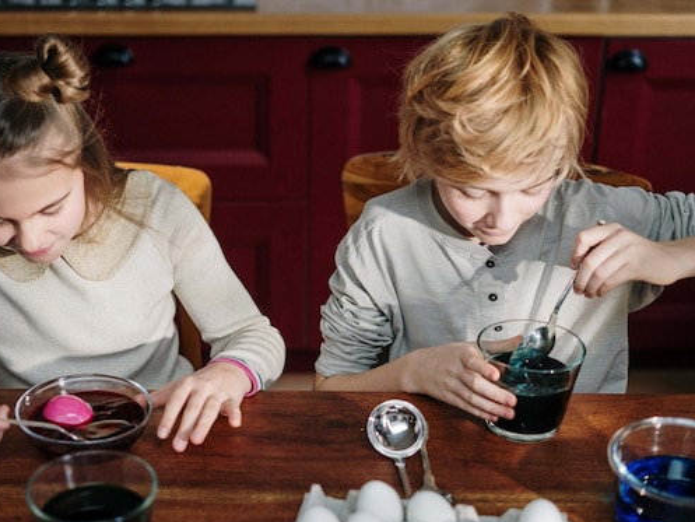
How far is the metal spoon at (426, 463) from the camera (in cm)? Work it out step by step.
Edges: (427, 428), (453, 501)
True span across the view ~ 8.0 cm
Apparent span = sqrt((453 - 427)**2 + (501 - 428)**2) = 77 px
Focal length ~ 1000 px
Depth = focal length * true span / apparent span = 1000 * 8.0 / 77 = 103.9 cm
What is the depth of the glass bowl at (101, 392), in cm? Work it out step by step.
Edges: (14, 418), (153, 406)
True span across the view ~ 15.7 cm
Apparent span = sqrt((153 - 14)**2 + (418 - 406)**2) = 140 px
Depth = focal length * true span / apparent span = 1000 * 15.7 / 140 = 112.1 cm
